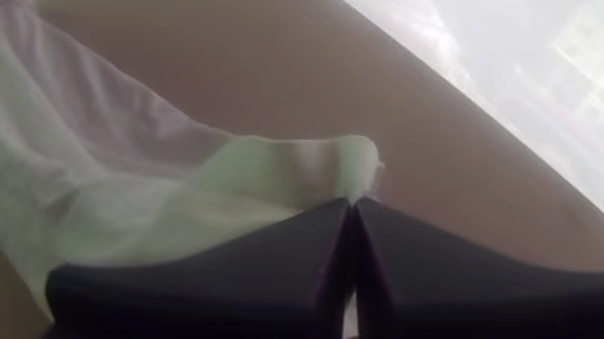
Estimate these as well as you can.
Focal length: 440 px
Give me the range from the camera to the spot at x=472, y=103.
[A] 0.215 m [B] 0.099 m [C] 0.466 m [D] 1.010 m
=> C
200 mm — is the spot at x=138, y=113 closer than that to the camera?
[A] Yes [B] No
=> B
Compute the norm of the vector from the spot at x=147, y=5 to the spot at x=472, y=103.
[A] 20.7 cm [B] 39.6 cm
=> B
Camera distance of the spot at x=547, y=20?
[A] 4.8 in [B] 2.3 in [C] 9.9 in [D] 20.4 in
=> D
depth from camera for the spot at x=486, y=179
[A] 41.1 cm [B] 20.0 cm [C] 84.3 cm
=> A
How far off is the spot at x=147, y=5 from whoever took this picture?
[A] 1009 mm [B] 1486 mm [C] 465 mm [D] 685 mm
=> C
